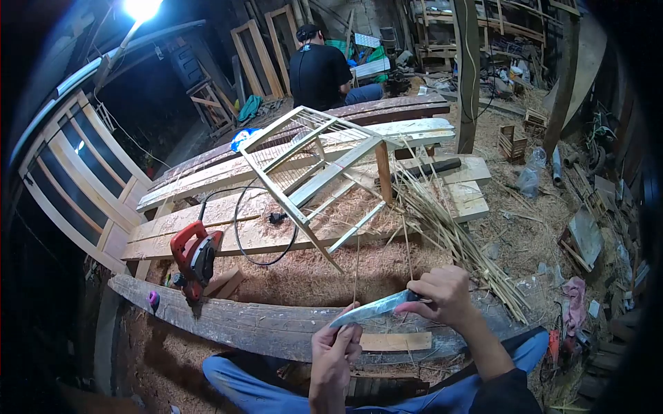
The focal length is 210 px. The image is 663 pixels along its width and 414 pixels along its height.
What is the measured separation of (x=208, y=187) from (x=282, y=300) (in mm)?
652

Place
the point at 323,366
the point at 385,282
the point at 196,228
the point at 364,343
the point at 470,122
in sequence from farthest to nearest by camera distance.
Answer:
the point at 470,122, the point at 385,282, the point at 196,228, the point at 364,343, the point at 323,366

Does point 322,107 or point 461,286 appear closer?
point 461,286

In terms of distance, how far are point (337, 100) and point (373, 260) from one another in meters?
1.060

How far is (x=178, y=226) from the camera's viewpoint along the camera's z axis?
30.54 inches

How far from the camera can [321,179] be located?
0.349 metres

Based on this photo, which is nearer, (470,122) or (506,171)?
(470,122)

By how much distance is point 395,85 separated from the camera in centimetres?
195.1

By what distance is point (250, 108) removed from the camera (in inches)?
101.38

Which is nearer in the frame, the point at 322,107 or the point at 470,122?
the point at 470,122

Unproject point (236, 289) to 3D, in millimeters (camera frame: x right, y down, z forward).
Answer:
(-484, 402, 943)

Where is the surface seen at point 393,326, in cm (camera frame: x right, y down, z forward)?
(12.3, 23.5, 37.0)

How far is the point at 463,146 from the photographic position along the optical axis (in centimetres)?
104.8

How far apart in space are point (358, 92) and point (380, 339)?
5.165 ft

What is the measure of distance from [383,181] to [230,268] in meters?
0.960

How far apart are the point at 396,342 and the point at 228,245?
571 millimetres

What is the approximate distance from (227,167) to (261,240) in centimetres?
50.1

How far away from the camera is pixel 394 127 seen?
743 mm

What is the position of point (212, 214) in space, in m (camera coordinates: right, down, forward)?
(-0.465, 0.019, 0.733)

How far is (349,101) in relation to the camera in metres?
1.396

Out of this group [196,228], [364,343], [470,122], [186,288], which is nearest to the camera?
[364,343]

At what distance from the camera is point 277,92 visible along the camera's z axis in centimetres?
268.3

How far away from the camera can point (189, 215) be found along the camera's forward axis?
0.785 metres
